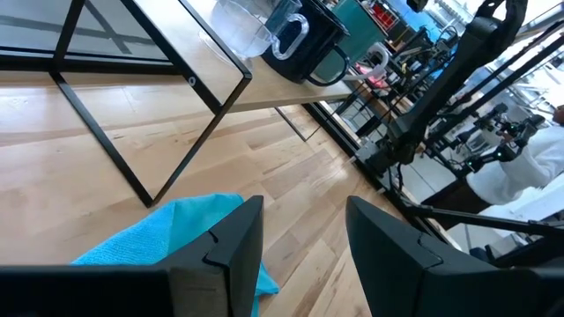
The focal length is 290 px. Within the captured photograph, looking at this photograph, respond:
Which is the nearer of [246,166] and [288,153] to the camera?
[246,166]

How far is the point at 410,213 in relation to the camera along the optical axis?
730 millimetres

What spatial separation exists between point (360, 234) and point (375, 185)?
2.257 ft

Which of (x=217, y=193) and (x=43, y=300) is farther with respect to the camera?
(x=217, y=193)

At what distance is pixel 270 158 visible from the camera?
0.51m

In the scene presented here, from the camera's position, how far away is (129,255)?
0.22 metres

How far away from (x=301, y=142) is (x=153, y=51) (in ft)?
1.11

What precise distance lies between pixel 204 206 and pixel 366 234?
10.51 inches

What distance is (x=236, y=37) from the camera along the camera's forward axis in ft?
0.92

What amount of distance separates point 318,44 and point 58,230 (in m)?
0.33

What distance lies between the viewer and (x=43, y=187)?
247 millimetres

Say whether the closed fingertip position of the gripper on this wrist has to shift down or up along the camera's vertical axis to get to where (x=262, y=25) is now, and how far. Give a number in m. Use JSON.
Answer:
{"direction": "up", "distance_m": 0.152}

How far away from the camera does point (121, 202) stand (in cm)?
28.1

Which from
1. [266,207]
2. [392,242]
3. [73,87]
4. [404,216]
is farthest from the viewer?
[404,216]

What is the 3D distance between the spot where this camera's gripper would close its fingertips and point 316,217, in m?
0.39

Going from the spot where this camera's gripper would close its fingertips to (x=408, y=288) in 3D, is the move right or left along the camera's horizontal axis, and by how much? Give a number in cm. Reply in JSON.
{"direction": "right", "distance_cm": 1.8}

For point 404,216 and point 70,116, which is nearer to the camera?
point 70,116

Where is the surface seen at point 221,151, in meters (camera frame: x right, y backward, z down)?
(-0.095, -0.437, -0.015)

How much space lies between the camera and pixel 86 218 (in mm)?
252

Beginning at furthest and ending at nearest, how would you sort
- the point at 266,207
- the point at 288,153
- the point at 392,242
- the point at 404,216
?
the point at 404,216 > the point at 288,153 > the point at 266,207 > the point at 392,242

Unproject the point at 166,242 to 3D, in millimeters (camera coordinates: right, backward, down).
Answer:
(-100, -242, 70)

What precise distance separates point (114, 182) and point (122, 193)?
0.046ft

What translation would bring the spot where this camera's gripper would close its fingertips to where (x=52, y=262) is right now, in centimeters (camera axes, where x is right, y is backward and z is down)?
(-18.8, -10.7, 5.9)

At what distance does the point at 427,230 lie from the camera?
0.73 m

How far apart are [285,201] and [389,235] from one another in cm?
38.9

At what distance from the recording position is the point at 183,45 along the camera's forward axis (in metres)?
0.26

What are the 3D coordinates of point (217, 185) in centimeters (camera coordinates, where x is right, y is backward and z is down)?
(-9.0, -38.3, 3.3)
